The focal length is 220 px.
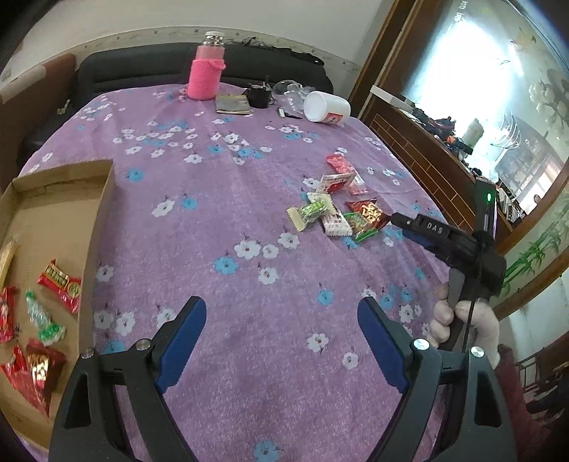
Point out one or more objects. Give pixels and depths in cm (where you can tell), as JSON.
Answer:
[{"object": "box", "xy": [53, 220]}, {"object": "red-gold packet", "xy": [366, 213], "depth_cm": 30.1}, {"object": "loose snacks", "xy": [330, 208], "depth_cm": 26.7}]

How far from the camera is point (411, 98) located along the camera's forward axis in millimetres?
1088

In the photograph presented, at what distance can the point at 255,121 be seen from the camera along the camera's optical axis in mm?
420

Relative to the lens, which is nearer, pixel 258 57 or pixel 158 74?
pixel 158 74

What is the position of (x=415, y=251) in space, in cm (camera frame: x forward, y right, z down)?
(31.3, 22.1, 2.0)

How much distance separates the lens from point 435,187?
847 millimetres

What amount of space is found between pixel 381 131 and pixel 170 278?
140.4 cm

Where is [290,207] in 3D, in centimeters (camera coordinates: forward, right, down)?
(27.6, 1.0, -4.0)

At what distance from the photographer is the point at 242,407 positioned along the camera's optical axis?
12.9cm

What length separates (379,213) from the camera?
29.2 centimetres

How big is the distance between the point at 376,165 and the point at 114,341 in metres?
0.55

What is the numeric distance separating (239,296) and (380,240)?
0.22m

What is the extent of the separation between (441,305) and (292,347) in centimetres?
16.9

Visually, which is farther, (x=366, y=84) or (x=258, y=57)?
(x=366, y=84)

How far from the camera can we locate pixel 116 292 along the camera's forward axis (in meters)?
0.15

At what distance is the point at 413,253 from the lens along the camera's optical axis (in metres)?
0.30

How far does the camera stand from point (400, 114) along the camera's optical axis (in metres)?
0.98

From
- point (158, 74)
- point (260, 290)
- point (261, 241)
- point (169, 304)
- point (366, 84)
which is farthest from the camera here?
point (366, 84)
